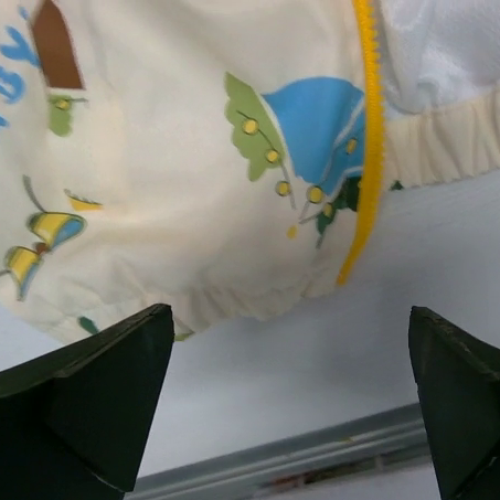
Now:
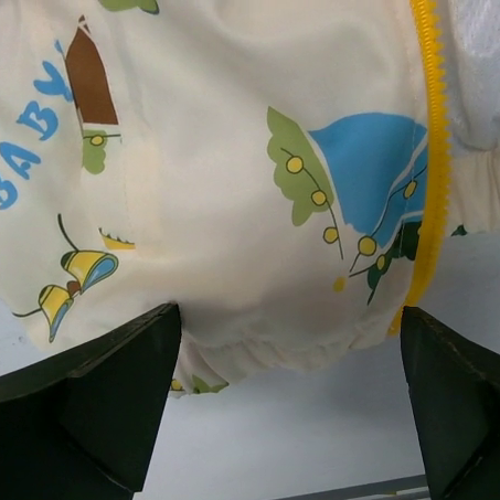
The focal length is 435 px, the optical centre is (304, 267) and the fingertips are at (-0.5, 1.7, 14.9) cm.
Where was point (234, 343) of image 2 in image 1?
[198, 292]
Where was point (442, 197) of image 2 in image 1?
[378, 154]
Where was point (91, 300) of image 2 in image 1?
[59, 259]
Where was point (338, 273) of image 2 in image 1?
[290, 222]
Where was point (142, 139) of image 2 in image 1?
[107, 103]
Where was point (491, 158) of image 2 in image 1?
[421, 120]
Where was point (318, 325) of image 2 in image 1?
[274, 271]
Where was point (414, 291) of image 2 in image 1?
[358, 240]
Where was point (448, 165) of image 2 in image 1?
[383, 125]
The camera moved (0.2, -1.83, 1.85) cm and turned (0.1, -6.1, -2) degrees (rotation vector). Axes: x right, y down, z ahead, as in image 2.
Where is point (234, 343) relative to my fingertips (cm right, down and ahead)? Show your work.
Same point in image 1: (198, 292)
Lens distortion: small
Without the rotation = (198, 292) rotated by (-0.1, 6.1, 2) degrees = (245, 289)
Disparity in y = 289 - 343 = -54 px
Pixels from centre = 289 - 267 = 22 px
Depth = (focal length · move down - pixels from centre · move ahead) / disparity = (435 · (-1.83) - 22 · 1.85) / (-54) = (-796.05 - 40.7) / (-54) = -836.75 / (-54) = 15.5 cm
Right of the camera = (x - centre x) · depth / focal length = (234 - 304) · 15.5 / 435 = -2.5 cm
Down from the camera = (y - centre y) · depth / focal length = (343 - 267) · 15.5 / 435 = 2.7 cm
From the fingertips = (right, down, depth) - fingertips = (-2.5, 2.7, 15.5) - (-0.5, 1.7, 14.9) = (-2.0, 1.0, 0.6) cm
Would the fingertips close on that exact spot? maybe
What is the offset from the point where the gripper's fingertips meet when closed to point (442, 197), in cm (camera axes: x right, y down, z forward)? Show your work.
Same point in image 1: (378, 154)
Lens distortion: small
Without the rotation = (378, 154) rotated by (-0.1, 6.1, 2) degrees = (431, 156)
Disparity in y = 156 - 197 = -41 px
Pixels from centre = 156 - 267 = -111 px
Depth = (focal length · move down - pixels from centre · move ahead) / disparity = (435 · (-1.83) - (-111) · 1.85) / (-41) = (-796.05 - (-205.35)) / (-41) = -590.7 / (-41) = 14.4 cm
Right of the camera = (x - centre x) · depth / focal length = (442 - 304) · 14.4 / 435 = 4.6 cm
Down from the camera = (y - centre y) · depth / focal length = (197 - 267) · 14.4 / 435 = -2.3 cm
From the fingertips = (right, down, depth) - fingertips = (4.6, -2.3, 14.4) - (-0.5, 1.7, 14.9) = (5.1, -4.0, -0.5) cm
Would the fingertips close on that exact spot? no
